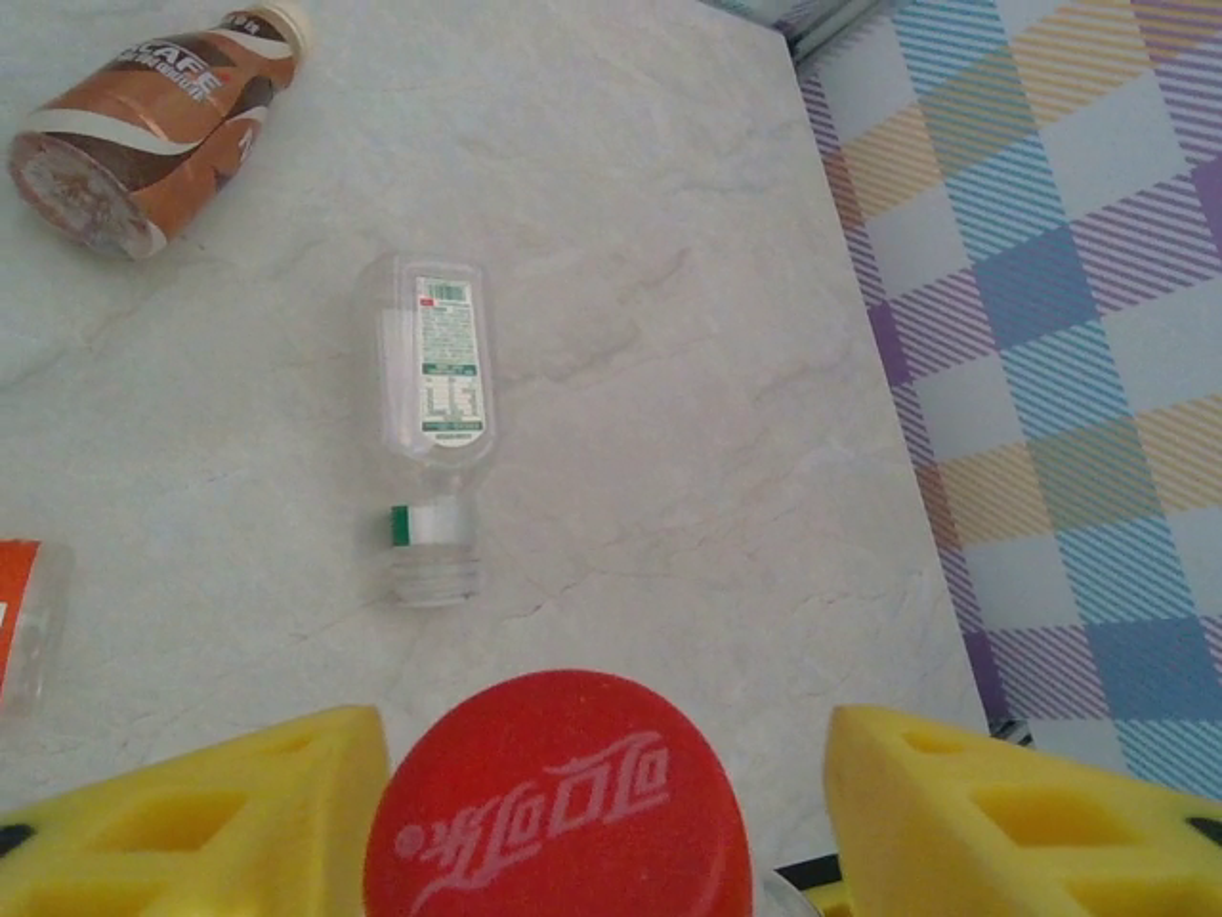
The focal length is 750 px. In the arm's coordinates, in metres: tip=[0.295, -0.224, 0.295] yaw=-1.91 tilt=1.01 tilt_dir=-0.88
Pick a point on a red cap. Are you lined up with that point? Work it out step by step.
Red cap: at (554, 812)
Spot straight below the gripper: (164, 743)
Error right in the image ≈ -0.019 m (measured in the arm's xy plane; from this camera angle, the point appears right of the landing spot)
Error up in the image ≈ -0.006 m
Image right, in the arm's axes = (cos(yaw), sin(yaw)) = (cos(-1.91), sin(-1.91)) = (-0.333, -0.943)
Image up, in the arm's axes = (-sin(yaw), cos(yaw)) = (0.943, -0.333)
Move = error right × image right + error up × image up = -0.019 × (-0.333, -0.943) + (-0.006) × (0.943, -0.333) = (0.001, 0.020) m
Goal = tip + move = (0.295, -0.224) + (0.001, 0.020) = (0.296, -0.204) m
Length of the move = √(0.001² + 0.020²) = 0.02002 m
Lined up (within 0.02 m)? 0.02002 ≥ 0.02, so no
